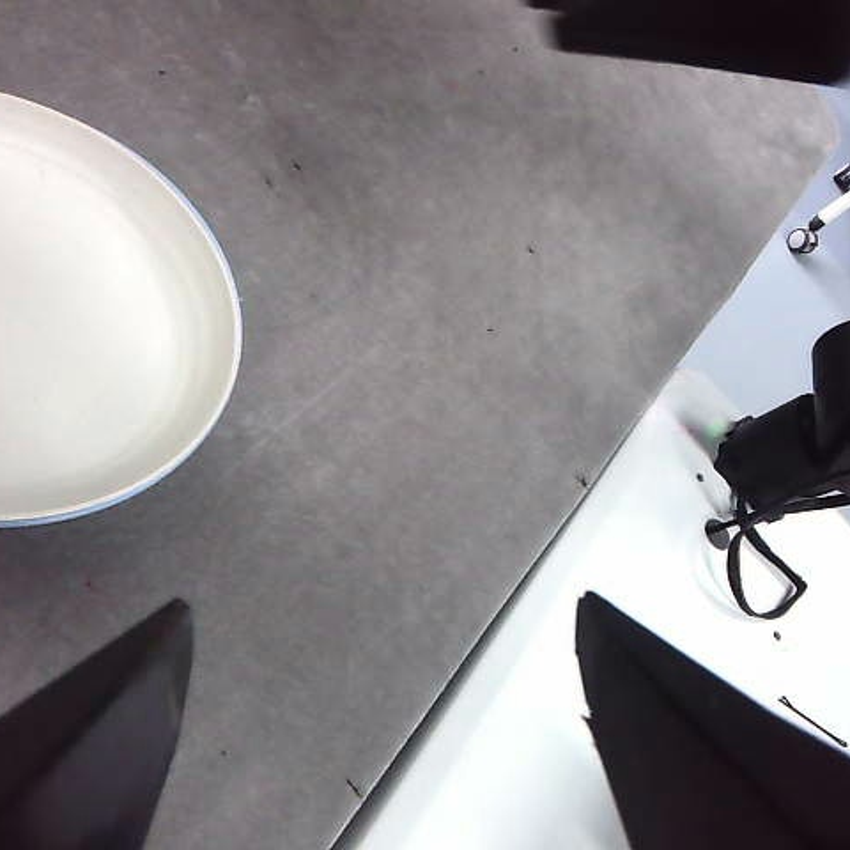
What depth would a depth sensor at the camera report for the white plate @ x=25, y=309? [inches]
12.8
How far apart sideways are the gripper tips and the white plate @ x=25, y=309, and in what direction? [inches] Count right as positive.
-5.8
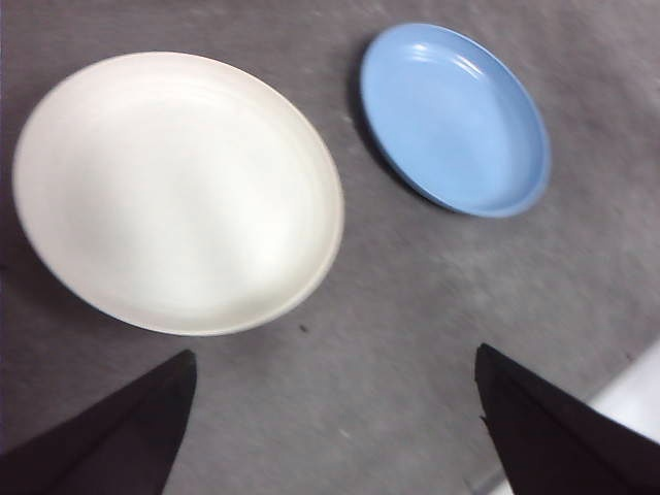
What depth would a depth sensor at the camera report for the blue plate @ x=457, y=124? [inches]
18.0
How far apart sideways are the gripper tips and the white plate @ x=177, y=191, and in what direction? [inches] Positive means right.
-4.4
